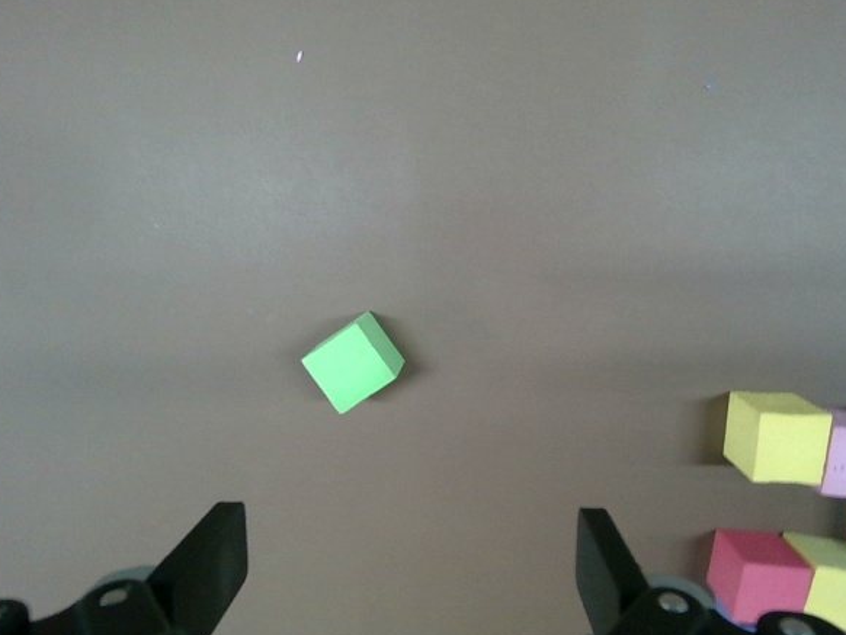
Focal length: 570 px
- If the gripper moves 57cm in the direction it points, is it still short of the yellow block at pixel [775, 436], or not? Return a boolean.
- False
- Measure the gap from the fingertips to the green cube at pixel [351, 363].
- 33.1cm
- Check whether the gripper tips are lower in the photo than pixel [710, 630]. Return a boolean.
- False
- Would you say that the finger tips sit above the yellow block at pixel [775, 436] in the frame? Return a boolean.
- False
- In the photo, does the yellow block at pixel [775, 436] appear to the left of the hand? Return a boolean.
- False
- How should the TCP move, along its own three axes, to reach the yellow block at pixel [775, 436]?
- Right by 28.6cm, down by 5.9cm, forward by 30.5cm
